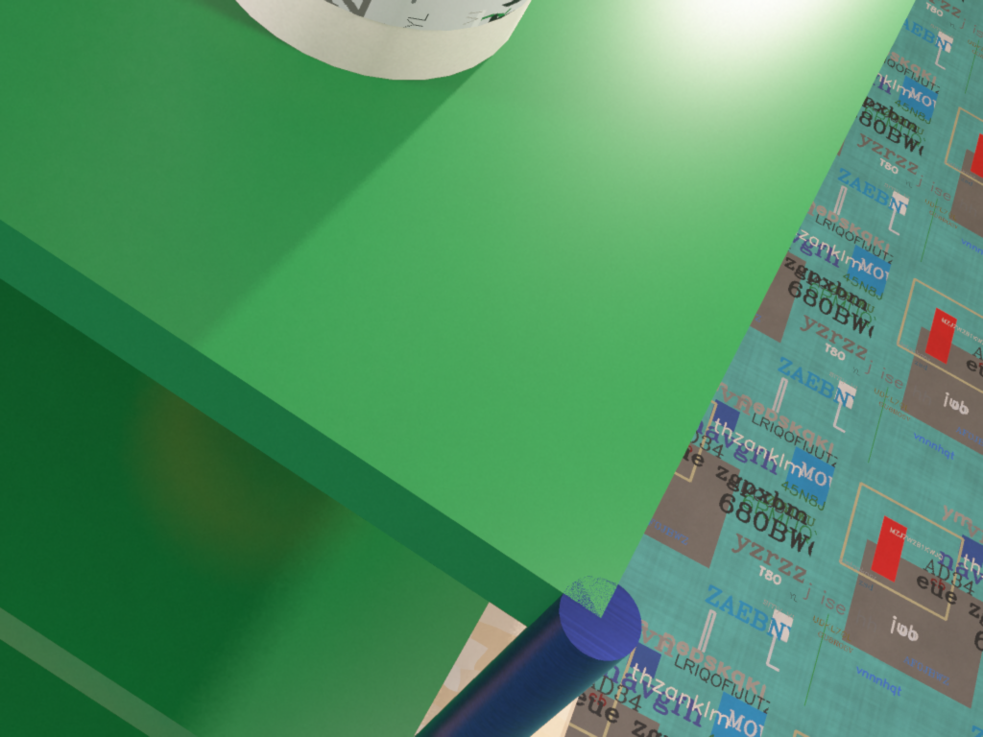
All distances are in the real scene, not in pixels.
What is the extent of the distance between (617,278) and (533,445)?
0.141ft

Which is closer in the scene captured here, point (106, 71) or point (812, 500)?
point (106, 71)

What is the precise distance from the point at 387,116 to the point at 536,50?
40 millimetres

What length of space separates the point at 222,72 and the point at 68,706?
0.276 meters

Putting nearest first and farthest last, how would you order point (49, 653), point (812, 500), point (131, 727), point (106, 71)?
1. point (106, 71)
2. point (49, 653)
3. point (131, 727)
4. point (812, 500)

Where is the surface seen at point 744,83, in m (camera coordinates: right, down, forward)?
(0.053, -0.060, 0.373)

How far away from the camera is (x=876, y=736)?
5.612ft

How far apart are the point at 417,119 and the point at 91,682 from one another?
6.33 inches

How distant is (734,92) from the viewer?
14.58 inches

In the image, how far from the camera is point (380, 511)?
0.303 meters

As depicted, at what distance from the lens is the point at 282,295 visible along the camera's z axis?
304 mm

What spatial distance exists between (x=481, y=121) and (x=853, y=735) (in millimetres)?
1461

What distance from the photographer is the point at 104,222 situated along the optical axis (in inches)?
11.74

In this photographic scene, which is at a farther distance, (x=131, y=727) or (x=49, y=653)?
(x=131, y=727)

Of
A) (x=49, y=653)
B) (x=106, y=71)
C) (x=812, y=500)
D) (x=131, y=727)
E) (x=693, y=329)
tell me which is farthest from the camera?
(x=812, y=500)

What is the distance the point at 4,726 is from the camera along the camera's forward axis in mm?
527

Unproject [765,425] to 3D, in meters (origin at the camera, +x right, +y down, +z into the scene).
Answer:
(0.286, 0.060, 1.850)

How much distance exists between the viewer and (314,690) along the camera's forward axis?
1.376 feet

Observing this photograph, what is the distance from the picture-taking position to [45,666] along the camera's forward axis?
414mm

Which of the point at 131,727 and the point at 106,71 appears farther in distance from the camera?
the point at 131,727

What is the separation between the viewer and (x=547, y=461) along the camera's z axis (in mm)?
307

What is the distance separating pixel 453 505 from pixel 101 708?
0.281 m

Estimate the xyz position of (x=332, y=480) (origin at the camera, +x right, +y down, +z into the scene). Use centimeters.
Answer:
(-2.7, 1.9, 30.2)
